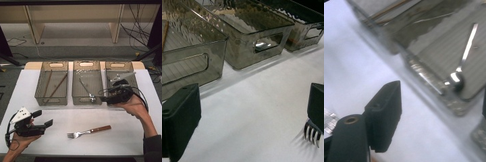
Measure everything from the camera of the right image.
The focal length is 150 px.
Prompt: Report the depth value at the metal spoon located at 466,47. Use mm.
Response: approx. 280 millimeters

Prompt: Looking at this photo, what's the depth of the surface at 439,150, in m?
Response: approx. 0.208 meters

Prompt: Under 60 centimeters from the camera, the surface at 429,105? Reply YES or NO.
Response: YES

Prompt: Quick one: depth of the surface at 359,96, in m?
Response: approx. 0.284 meters

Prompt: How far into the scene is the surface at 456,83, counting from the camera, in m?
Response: approx. 0.244 meters

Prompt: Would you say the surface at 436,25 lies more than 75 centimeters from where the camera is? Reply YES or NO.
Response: NO

